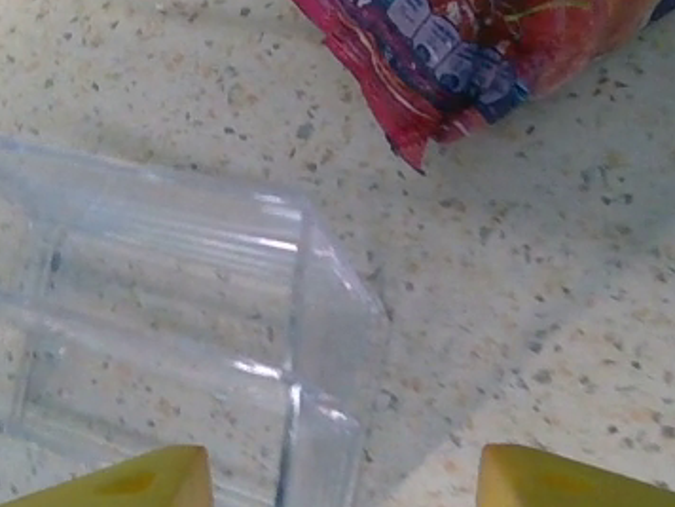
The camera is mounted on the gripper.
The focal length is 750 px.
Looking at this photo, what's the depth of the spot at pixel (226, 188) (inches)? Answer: 8.0 inches.
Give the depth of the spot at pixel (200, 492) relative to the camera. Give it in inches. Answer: 3.5 inches.
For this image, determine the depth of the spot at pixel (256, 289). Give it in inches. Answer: 7.9 inches.
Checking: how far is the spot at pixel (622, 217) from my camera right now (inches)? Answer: 6.7 inches.
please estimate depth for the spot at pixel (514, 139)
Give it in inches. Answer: 7.0 inches.
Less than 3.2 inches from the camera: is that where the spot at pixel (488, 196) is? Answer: No.
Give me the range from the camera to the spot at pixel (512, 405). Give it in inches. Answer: 7.0 inches.
